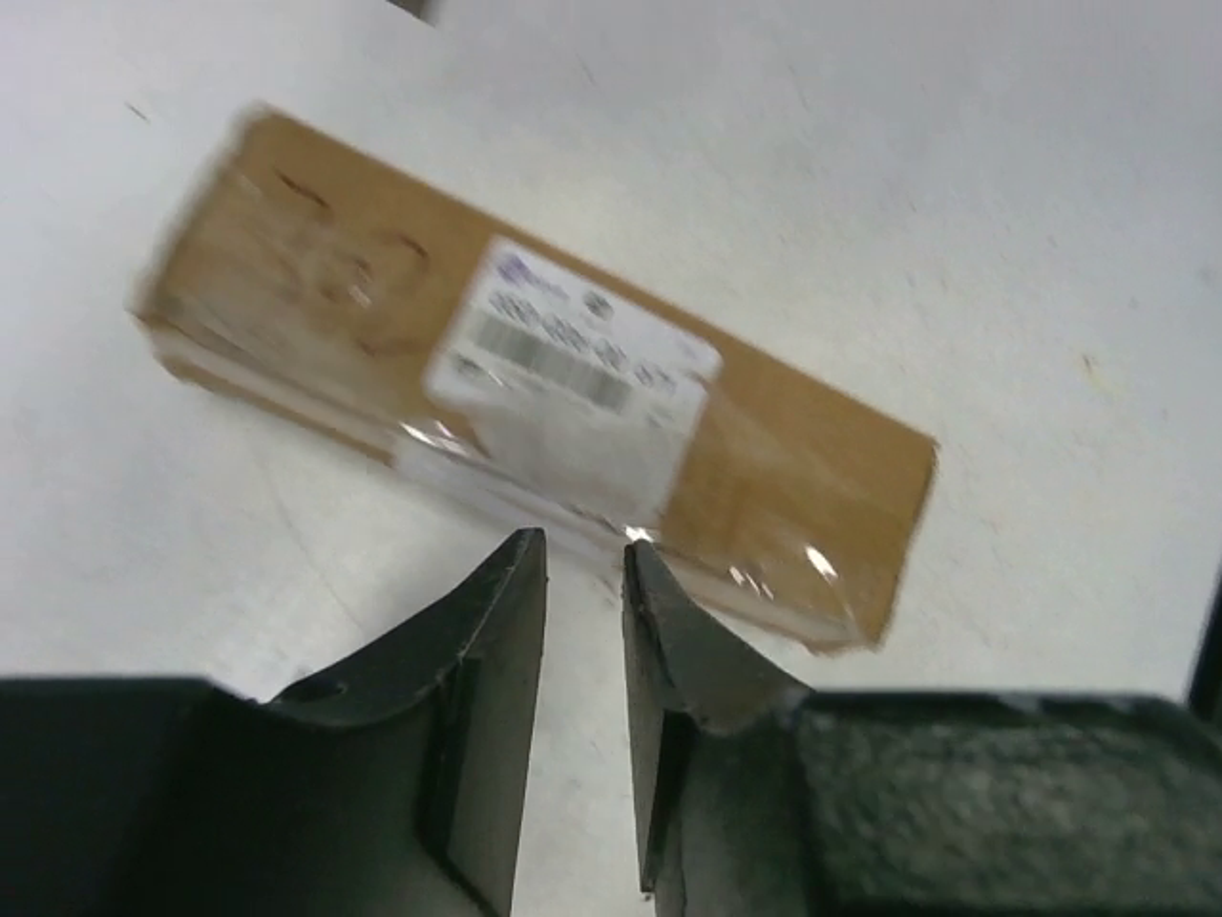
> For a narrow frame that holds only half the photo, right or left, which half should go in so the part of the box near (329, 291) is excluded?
right
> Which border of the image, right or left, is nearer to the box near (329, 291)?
left
